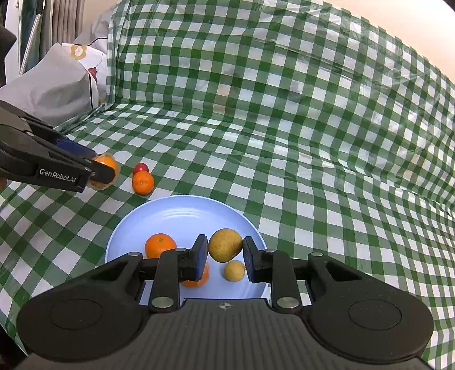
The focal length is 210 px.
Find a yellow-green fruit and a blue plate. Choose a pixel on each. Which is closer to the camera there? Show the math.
Yellow-green fruit: pixel (225, 244), depth ≈ 13.6 cm
Blue plate: pixel (184, 217), depth ≈ 30.4 cm
Compare the depths: 13.6 < 30.4
Answer: yellow-green fruit
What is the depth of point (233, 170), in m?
0.413
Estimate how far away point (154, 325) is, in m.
0.046
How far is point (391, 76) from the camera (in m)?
0.387
